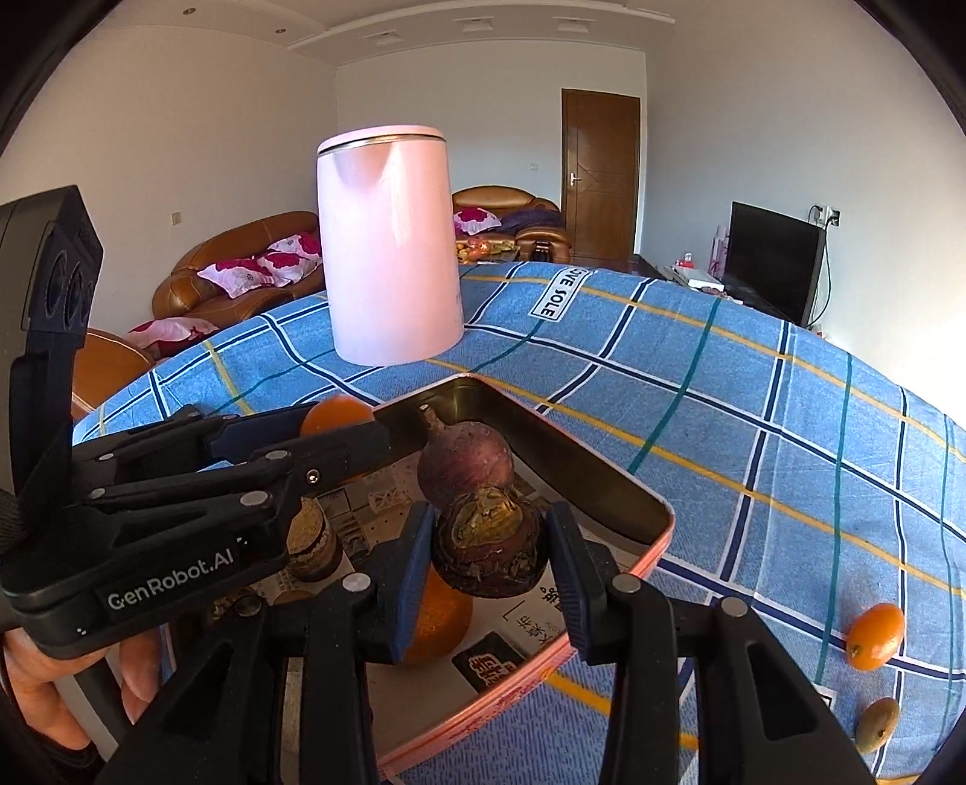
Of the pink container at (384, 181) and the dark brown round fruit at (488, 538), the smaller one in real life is the dark brown round fruit.
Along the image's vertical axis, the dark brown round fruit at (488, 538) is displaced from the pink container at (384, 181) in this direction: down.
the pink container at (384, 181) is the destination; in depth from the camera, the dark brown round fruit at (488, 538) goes farther
